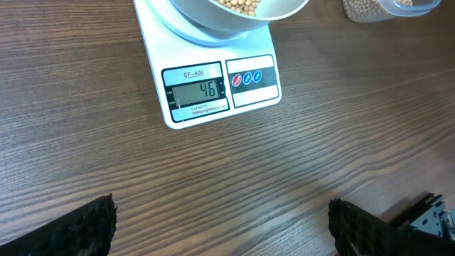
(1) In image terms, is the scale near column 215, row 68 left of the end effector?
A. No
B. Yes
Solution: B
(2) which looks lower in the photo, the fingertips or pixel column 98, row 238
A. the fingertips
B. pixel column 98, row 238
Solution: B
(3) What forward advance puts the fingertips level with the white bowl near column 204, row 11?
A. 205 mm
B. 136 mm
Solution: B
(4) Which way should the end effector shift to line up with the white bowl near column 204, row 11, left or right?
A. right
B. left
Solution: B
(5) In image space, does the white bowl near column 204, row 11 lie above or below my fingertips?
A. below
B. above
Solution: B
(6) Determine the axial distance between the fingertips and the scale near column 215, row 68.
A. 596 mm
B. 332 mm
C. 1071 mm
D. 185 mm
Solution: D
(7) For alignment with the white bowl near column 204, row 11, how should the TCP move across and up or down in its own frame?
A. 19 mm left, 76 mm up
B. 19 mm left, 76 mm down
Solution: A
